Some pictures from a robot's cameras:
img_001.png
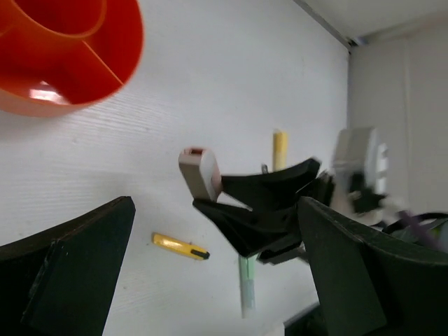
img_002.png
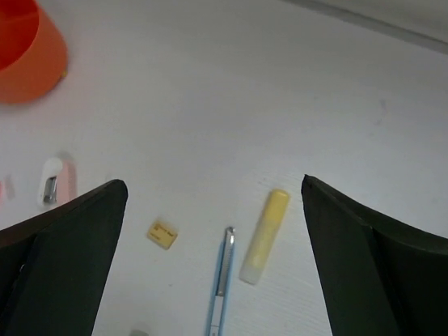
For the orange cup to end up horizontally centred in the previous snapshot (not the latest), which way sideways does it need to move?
right

